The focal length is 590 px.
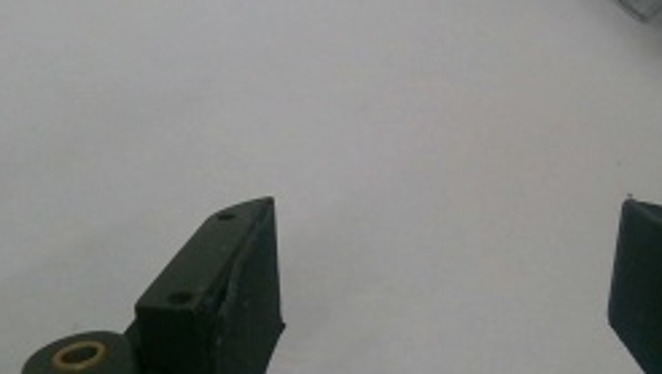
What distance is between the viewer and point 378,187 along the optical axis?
0.701 ft

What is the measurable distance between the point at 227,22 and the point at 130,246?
0.349 ft

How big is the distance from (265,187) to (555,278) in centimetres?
11.2

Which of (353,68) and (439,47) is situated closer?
(353,68)

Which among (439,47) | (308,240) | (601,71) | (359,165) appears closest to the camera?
(308,240)

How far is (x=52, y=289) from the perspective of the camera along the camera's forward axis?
0.530 feet

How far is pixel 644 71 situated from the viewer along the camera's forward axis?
316 mm

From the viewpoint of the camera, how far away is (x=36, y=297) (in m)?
0.159

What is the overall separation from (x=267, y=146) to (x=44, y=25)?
0.281 ft

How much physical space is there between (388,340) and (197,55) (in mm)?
126

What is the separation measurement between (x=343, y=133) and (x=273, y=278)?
0.403 feet

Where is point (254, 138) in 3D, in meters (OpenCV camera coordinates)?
(-0.026, -0.017, 0.210)

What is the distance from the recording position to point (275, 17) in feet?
0.824

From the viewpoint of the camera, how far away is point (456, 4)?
296 millimetres

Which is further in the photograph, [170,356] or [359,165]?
[359,165]

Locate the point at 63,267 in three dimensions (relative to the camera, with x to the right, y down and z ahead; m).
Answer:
(-0.073, 0.022, 0.166)

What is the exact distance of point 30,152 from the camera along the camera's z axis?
0.184m

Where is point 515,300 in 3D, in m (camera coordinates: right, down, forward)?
(0.066, 0.040, 0.201)

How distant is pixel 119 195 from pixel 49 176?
20mm

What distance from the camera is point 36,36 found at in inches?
8.27

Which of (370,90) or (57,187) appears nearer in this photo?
(57,187)

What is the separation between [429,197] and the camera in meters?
0.217

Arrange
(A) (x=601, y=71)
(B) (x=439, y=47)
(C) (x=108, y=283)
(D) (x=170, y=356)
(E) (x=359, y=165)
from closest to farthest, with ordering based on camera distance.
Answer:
(D) (x=170, y=356) < (C) (x=108, y=283) < (E) (x=359, y=165) < (B) (x=439, y=47) < (A) (x=601, y=71)
